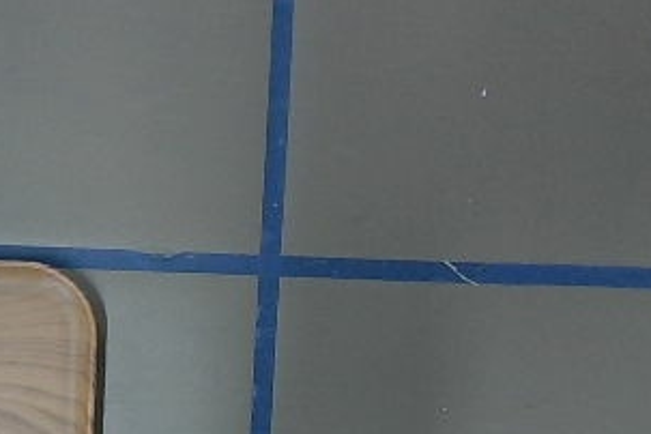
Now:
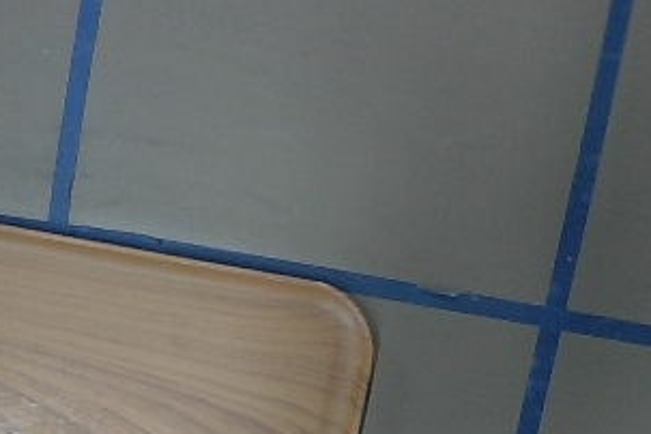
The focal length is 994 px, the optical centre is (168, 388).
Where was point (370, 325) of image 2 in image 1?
[90, 298]
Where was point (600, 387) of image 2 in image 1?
[324, 327]
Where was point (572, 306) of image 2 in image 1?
[286, 251]
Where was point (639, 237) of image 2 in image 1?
[337, 175]
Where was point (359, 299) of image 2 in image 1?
[77, 273]
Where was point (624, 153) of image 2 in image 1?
[310, 94]
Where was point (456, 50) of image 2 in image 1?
[132, 13]
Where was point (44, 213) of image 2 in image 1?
out of view
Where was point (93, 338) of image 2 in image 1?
out of view
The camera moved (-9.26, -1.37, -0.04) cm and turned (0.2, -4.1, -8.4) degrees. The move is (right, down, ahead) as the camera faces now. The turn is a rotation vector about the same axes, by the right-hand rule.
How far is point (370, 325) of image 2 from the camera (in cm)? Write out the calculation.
Same point in image 1: (90, 298)
Lens distortion: small
Without the rotation = (90, 298) rotated by (-0.2, 4.1, 8.4) degrees = (175, 297)
Shift in x = 175 - 370 = -195 px
Pixels from centre = 175 - 168 = 7 px
Depth = (focal length * move right - pixels from centre * move ahead) / shift = (994 * (-9.26) - 7 * (-0.04)) / (-195) = (-9204.44 - (-0.28)) / (-195) = -9204.16 / (-195) = 47.2 cm
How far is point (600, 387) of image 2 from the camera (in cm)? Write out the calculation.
Same point in image 1: (324, 327)
Lens distortion: small
Without the rotation = (324, 327) rotated by (-0.2, 4.1, 8.4) degrees = (405, 359)
Shift in x = 405 - 600 = -195 px
Pixels from centre = 405 - 168 = 237 px
Depth = (focal length * move right - pixels from centre * move ahead) / shift = (994 * (-9.26) - 237 * (-0.04)) / (-195) = (-9204.44 - (-9.48)) / (-195) = -9194.96 / (-195) = 47.2 cm
